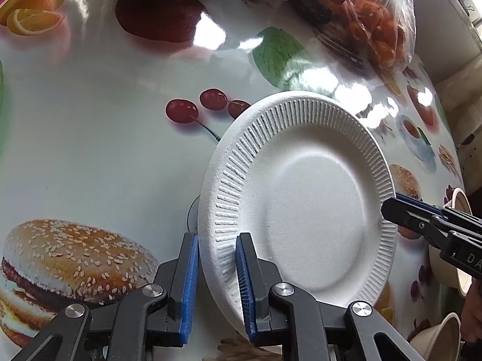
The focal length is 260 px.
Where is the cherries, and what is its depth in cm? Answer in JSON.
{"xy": [212, 102], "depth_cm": 16.9}
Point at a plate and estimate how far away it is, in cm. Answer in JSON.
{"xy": [299, 212], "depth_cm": 15.3}
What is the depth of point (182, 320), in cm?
6.9
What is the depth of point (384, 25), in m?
0.255
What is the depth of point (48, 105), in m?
0.128
